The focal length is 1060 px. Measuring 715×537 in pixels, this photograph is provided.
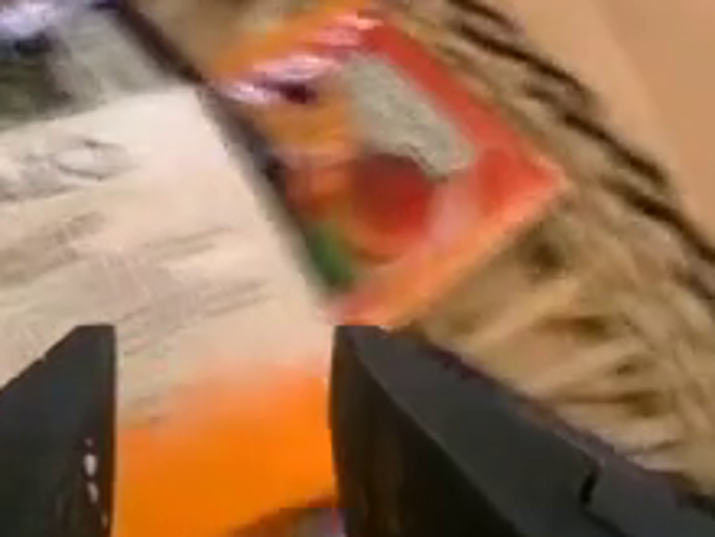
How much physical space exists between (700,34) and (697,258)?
0.069 metres

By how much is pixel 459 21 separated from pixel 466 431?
17.4 cm

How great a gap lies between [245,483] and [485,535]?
10.0 centimetres

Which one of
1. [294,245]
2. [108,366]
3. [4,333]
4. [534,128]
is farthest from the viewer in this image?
[534,128]

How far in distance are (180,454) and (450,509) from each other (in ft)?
0.312

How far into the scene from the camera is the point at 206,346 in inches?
6.95

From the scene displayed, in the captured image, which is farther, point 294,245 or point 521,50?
point 521,50

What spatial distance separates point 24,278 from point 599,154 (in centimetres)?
12.5

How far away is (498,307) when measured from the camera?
0.212 meters

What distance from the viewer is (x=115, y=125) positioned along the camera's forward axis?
193mm

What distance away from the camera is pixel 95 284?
175mm

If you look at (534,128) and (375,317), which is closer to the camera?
(375,317)

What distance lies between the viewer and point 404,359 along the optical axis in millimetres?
100

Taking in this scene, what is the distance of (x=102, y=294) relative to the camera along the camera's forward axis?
0.574ft

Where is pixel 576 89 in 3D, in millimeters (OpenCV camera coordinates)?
(46, -39, 244)

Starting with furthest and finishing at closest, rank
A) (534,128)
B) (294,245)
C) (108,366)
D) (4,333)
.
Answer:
(534,128) > (294,245) > (4,333) > (108,366)

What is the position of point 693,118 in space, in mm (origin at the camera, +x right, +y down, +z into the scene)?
(72, -34, 255)

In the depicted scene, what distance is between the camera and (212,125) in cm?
19.9

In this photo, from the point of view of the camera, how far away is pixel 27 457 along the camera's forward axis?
0.072 metres

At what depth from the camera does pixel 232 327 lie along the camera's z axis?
17.9 centimetres

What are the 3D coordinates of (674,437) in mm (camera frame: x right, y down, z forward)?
(55, 30, 210)
